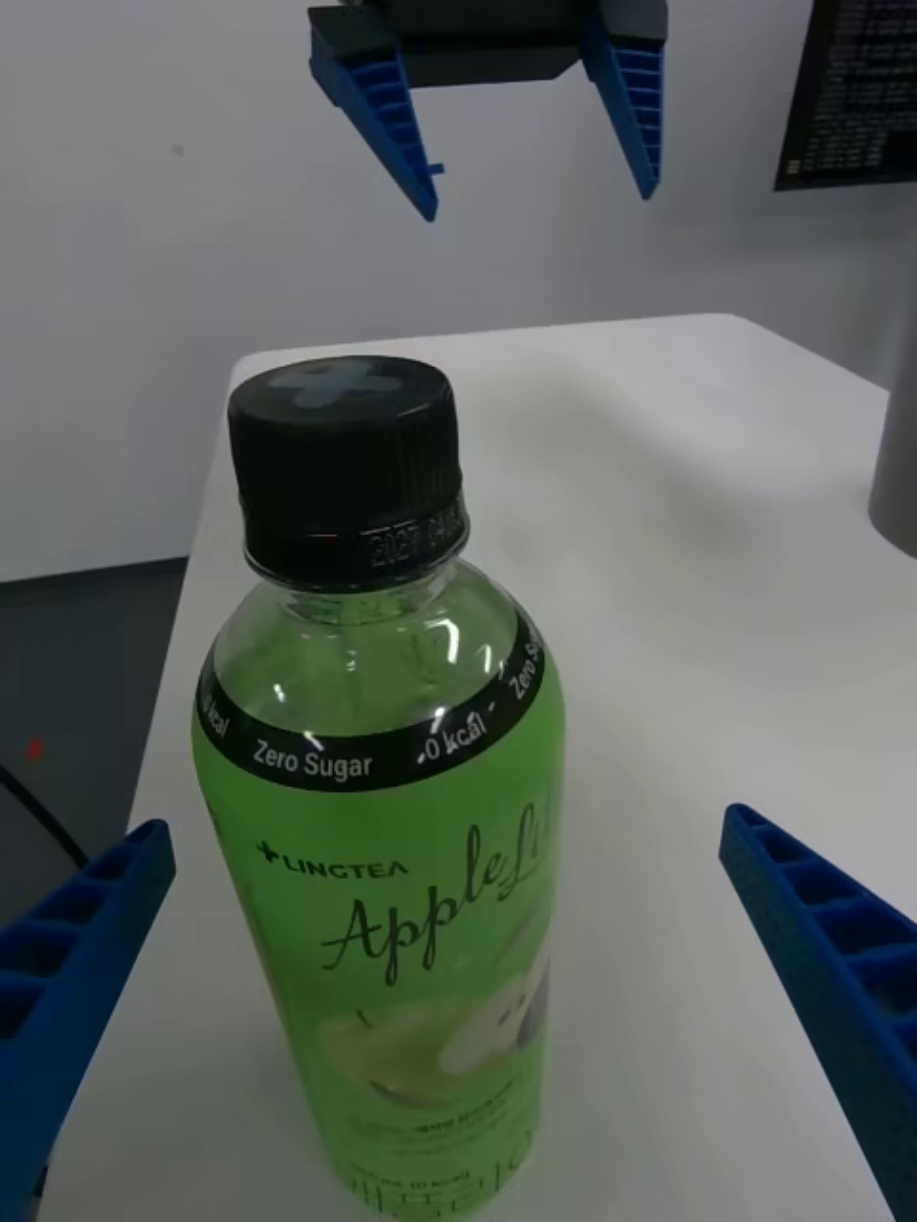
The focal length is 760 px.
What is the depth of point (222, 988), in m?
0.240
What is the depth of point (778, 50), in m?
1.500
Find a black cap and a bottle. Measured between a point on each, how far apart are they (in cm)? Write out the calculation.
Black cap: at (335, 472), depth ≈ 9.0 cm
Bottle: at (381, 766), depth ≈ 10.1 cm
Gap across the image ≈ 3.8 cm
Depth gap = 10.1 - 9.0 = 1.1 cm
Straight-line distance = √(gap across the image² + depth gap²) = √(3.8² + 1.1²) = 4.0 cm
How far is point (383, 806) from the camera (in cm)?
10.2
